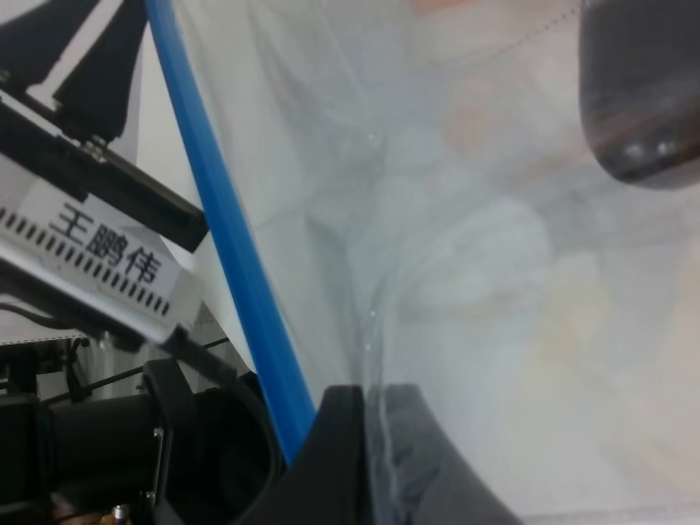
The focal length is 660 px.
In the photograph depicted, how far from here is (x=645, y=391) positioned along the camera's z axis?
24.8cm

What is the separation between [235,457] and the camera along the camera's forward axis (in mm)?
704

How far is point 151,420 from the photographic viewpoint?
645 millimetres

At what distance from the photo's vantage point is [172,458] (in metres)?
0.639

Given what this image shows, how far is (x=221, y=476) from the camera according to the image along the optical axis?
0.695m

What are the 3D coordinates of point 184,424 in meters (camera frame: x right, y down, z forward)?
(-0.157, 0.152, 0.635)

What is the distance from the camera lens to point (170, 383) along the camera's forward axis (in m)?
0.673

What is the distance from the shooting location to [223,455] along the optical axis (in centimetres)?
69.9

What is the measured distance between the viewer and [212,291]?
0.685 m

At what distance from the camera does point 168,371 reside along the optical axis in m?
0.692

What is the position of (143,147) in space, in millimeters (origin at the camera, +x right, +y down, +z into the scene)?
(-274, -161, 890)
